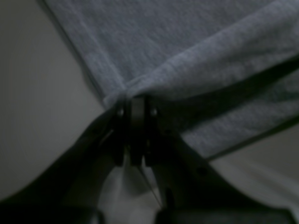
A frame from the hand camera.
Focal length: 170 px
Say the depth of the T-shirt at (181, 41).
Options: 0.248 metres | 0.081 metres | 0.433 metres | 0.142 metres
0.142 metres
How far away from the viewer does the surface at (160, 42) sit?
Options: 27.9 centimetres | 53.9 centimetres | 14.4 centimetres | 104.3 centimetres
14.4 centimetres
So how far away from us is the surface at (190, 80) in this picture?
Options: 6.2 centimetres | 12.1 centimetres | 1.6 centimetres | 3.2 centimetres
12.1 centimetres
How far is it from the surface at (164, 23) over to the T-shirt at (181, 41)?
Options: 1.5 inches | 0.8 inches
0.8 inches
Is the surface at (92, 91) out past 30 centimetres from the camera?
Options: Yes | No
No
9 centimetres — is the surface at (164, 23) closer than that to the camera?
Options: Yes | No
No
